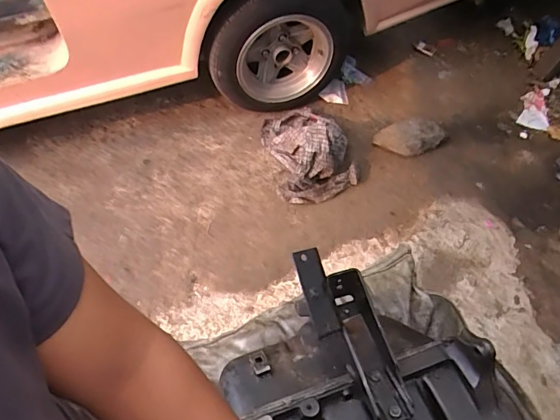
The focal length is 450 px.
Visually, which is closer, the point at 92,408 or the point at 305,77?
the point at 92,408

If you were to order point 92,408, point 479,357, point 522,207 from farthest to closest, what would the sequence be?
1. point 522,207
2. point 479,357
3. point 92,408

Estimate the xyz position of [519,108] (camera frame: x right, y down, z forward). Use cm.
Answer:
(95.1, -40.3, 178.6)

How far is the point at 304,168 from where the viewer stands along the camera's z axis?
149.4 cm

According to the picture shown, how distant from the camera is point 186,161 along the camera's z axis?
164.2 centimetres

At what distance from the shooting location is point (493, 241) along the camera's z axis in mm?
1483

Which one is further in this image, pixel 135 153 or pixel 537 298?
pixel 135 153

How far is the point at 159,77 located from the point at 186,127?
9.56 inches

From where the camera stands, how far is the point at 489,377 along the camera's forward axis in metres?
0.552

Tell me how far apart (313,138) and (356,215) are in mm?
301

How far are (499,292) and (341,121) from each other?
832 millimetres

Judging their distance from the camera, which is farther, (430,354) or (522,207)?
(522,207)

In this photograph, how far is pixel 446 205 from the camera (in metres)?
1.548

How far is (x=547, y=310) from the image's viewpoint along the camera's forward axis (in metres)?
1.350

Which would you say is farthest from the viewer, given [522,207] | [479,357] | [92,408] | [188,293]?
[522,207]

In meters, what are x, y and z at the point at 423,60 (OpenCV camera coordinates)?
(0.617, -0.642, 1.939)

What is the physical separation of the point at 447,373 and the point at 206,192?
1.114 metres

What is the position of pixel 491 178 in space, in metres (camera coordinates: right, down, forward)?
(0.762, -0.114, 1.619)

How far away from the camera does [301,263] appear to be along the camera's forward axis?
562 millimetres

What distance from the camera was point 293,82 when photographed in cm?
168.3

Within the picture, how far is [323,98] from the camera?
5.864 ft

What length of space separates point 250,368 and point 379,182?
1080 millimetres

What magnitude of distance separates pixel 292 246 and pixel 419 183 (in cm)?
50.7
